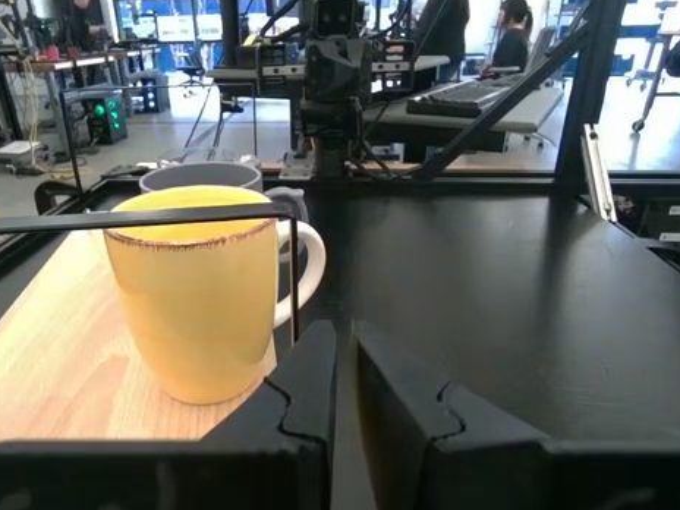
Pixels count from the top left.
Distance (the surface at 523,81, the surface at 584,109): 9.5 centimetres
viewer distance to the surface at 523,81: 69.4 centimetres
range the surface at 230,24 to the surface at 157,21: 395.5 centimetres
